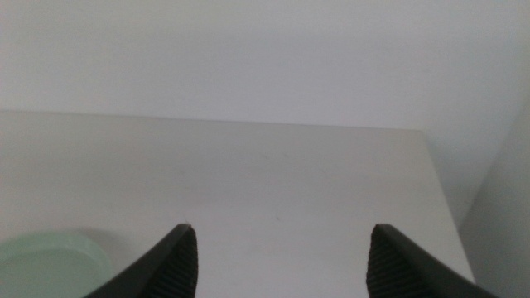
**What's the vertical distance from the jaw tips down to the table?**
The tips are 29.1 centimetres up.

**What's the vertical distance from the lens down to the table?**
The camera is at 39.1 centimetres.

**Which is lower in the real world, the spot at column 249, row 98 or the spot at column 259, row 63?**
The spot at column 249, row 98 is lower.

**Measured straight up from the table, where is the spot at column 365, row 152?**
It's 0.0 centimetres up.

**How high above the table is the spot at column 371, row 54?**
Its height is 13.1 centimetres.

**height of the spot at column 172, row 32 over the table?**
Its height is 15.1 centimetres.

